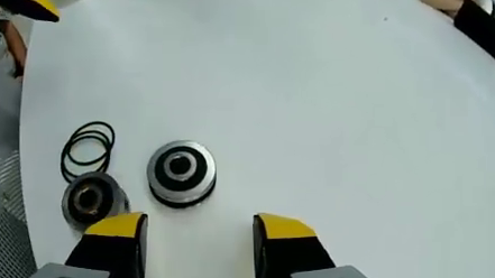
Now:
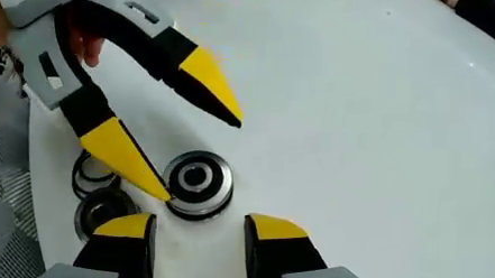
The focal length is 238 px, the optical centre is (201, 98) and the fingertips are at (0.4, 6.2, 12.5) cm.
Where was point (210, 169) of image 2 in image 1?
[194, 159]
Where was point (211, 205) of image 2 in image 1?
[194, 194]
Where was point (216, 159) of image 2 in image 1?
[200, 149]
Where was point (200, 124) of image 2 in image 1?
[187, 113]
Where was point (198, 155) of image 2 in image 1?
[183, 144]
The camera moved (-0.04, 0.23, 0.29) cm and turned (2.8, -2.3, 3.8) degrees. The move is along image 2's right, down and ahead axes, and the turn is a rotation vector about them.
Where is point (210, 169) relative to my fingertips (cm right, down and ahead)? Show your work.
Same point in image 1: (194, 159)
Lens distortion: small
Corrected for the turn = (194, 159) rotated by (-2.8, 2.3, -3.8) degrees = (208, 172)
Disparity in y = 172 − 169 = 3 px, too small to triangulate
Depth by eye ≈ 13.5 cm
Right of the camera ≈ 0.6 cm
Down from the camera ≈ 4.2 cm
From the fingertips = (right, down, depth) − fingertips = (0.6, 4.2, 13.5) − (0.4, 6.2, 12.5) = (0.2, -2.0, 1.0) cm
Between the fingers? no
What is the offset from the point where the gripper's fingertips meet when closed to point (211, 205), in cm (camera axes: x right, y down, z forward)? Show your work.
Same point in image 1: (194, 194)
Lens distortion: small
Corrected for the turn = (194, 194) rotated by (-2.8, 2.3, -3.8) degrees = (210, 208)
Disparity in y = 208 − 205 = 3 px, too small to triangulate
Depth by eye ≈ 12.1 cm
Right of the camera ≈ 0.6 cm
Down from the camera ≈ 5.9 cm
From the fingertips = (right, down, depth) − fingertips = (0.6, 5.9, 12.1) − (0.4, 6.2, 12.5) = (0.2, -0.3, -0.4) cm
Between the fingers? yes
